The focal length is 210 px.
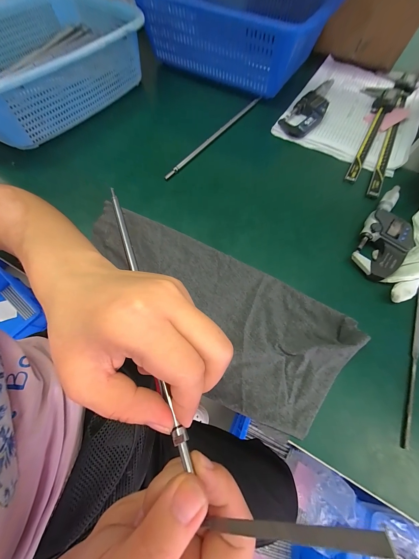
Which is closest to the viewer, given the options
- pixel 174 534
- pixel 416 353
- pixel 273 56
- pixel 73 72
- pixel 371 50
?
pixel 174 534

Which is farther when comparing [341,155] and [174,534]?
[341,155]

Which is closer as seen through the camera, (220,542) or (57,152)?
(220,542)

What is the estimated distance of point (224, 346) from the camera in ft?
0.357

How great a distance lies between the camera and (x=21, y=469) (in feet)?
0.664

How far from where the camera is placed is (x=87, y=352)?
10.6 cm

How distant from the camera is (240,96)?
0.425 metres

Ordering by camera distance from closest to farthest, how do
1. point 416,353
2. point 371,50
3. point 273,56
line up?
point 416,353 < point 273,56 < point 371,50

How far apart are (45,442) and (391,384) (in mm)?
380

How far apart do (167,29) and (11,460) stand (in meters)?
0.602

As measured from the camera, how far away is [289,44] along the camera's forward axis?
32.5 centimetres

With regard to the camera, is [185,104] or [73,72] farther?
[185,104]

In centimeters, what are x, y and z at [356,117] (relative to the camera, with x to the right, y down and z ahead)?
(26.9, -29.5, 38.5)

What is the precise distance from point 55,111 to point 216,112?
322 millimetres

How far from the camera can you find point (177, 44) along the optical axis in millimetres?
376

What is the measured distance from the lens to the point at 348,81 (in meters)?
0.429

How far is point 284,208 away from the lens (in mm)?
414

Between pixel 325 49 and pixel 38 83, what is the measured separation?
56.9cm

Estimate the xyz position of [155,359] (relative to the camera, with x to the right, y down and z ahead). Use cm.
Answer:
(-2.3, 3.5, 9.2)

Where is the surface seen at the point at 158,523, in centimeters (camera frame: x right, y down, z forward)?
(-2.2, 10.5, 9.0)

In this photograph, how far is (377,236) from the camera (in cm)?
26.5

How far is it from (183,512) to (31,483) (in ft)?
0.751

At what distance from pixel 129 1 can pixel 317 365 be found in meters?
0.597
